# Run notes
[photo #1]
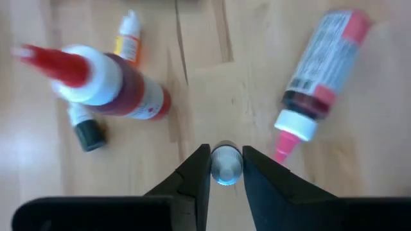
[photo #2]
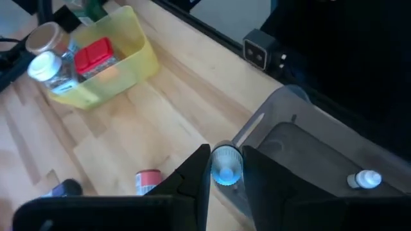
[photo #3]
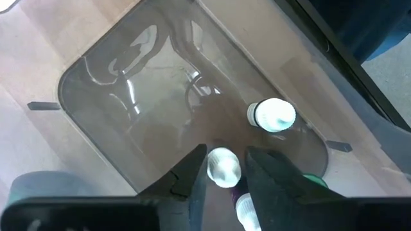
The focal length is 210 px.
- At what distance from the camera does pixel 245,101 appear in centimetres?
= 14.5
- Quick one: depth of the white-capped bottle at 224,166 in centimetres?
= 10.2
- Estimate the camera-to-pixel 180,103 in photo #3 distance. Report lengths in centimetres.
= 14.7
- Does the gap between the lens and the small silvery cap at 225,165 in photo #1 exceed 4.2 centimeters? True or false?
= true
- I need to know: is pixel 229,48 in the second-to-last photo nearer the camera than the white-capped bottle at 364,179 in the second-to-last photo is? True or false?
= false
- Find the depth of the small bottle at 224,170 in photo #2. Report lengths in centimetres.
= 9.6
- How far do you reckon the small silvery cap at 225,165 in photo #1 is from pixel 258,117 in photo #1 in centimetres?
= 9.1
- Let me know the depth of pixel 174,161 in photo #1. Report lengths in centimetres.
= 18.4
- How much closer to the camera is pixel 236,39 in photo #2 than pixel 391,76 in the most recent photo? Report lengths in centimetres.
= 51.7
